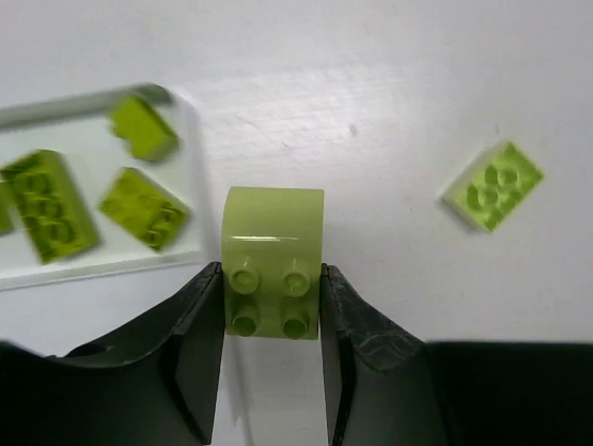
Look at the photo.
Operator: Which would the camera see as farther away: the point at (395, 351) or the point at (567, 89)? Answer in a sentence.
Robot: The more distant is the point at (567, 89).
Operator: Guess how far the point at (299, 50) is from the lens. Roughly is fine. Tell me briefly.
Robot: Around 26cm.
Operator: Depth to the point at (434, 116), please. Roughly is fine. Tell me briefly.
Robot: Looks like 27cm.
Operator: Estimate the real-world distance between the point at (299, 50) and the point at (525, 288). Roughly is fine. Tell me briefly.
Robot: roughly 21cm
